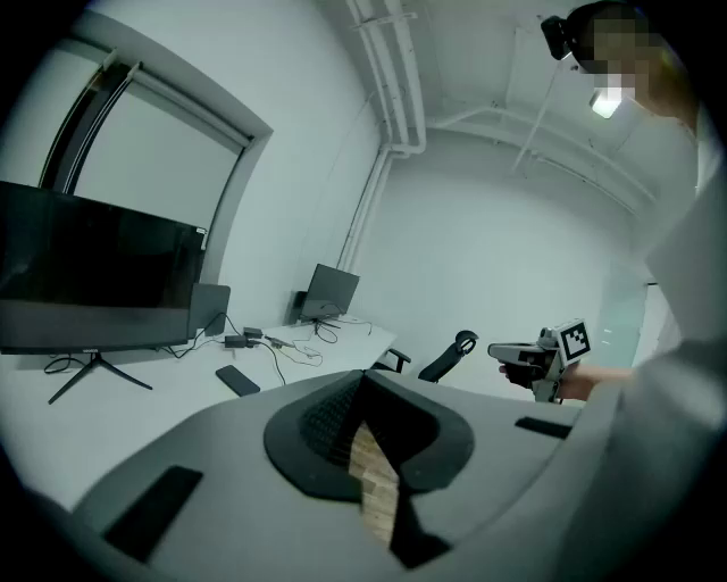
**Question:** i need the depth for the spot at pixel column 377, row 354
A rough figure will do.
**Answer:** 1.2 metres

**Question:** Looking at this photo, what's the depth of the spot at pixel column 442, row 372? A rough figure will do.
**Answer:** 1.0 metres

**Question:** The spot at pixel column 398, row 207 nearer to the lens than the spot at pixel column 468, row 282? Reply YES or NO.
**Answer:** NO

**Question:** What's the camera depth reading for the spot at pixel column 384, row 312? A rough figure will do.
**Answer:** 1.8 metres

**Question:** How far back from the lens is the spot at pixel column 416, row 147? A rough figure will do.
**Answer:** 1.5 metres

